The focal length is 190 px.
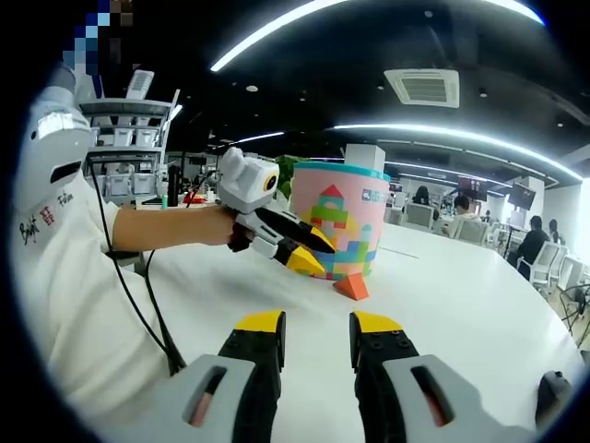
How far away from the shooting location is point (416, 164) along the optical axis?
520.8 cm

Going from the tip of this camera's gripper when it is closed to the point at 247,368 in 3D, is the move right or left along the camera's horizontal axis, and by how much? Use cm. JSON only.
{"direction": "left", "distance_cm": 3.3}

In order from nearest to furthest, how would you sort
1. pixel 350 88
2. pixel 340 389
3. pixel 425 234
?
pixel 340 389 → pixel 425 234 → pixel 350 88

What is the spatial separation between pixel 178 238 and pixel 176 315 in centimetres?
12.7

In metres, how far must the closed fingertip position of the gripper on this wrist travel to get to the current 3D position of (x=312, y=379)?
0.081

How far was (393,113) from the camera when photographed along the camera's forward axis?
298.4 centimetres

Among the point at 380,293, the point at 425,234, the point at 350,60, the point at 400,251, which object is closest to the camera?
the point at 380,293

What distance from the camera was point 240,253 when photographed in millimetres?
412

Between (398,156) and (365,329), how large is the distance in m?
6.280

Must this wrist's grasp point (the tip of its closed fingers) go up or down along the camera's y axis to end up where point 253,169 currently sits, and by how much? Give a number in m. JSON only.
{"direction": "up", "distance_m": 0.126}

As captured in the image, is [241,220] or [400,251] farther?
[400,251]

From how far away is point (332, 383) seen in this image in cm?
12.6

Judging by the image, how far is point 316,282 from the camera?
0.326 meters

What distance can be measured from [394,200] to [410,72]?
355.5 centimetres

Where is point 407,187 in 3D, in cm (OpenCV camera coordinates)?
(292.8, -109.5, 516.1)

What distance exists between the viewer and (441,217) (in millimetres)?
2632

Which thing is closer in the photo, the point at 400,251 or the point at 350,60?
the point at 400,251

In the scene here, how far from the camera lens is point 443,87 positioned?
150.1 cm

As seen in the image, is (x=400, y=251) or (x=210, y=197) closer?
(x=400, y=251)

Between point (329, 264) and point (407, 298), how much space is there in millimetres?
152

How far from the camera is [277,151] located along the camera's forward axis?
5449 millimetres

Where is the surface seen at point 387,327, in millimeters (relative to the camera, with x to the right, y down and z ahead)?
(40, 52, 83)

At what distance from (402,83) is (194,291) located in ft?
9.338

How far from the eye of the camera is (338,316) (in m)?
0.235

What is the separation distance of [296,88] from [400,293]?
11.509ft

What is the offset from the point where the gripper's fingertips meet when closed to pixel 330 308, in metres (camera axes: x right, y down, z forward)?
(0.018, 0.062, 0.124)

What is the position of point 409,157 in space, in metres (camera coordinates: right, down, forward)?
(3.081, -2.068, 5.122)
